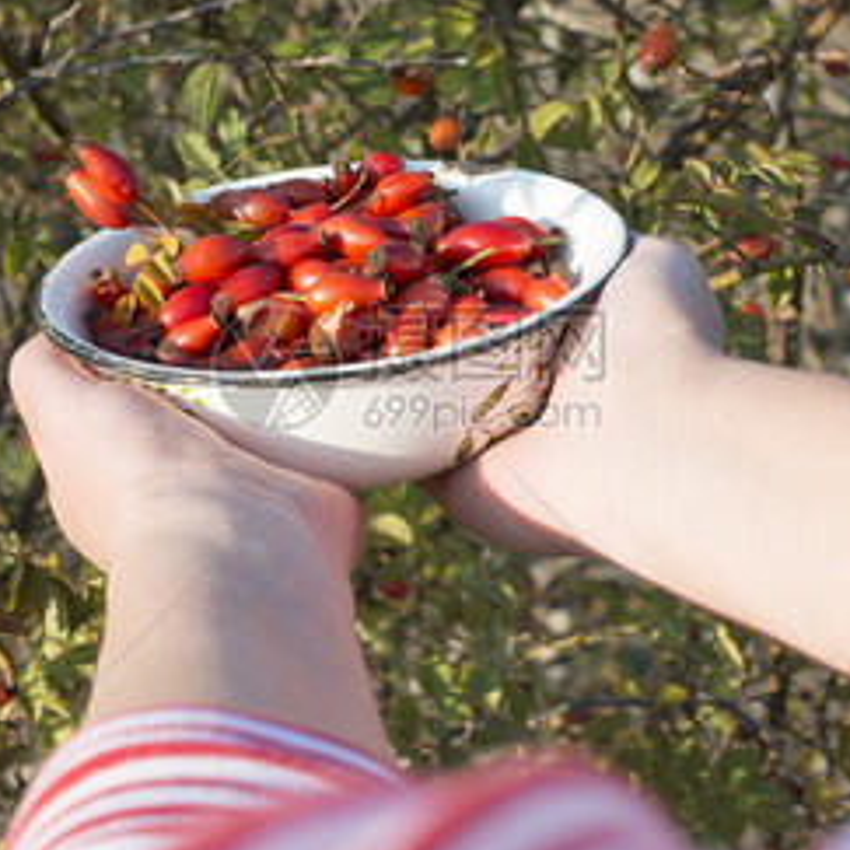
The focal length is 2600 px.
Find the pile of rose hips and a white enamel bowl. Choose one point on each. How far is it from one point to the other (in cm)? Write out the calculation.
Pile of rose hips: at (309, 267), depth: about 76.3 cm
White enamel bowl: at (372, 393), depth: about 72.7 cm
Gap across the image: about 4.1 cm
Depth gap = 76.3 - 72.7 = 3.6 cm
Straight-line distance = sqrt(gap across the image^2 + depth gap^2) = sqrt(4.1^2 + 3.6^2) = 5.5 cm
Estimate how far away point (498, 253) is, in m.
0.778
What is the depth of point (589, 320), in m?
0.749
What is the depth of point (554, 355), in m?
0.751
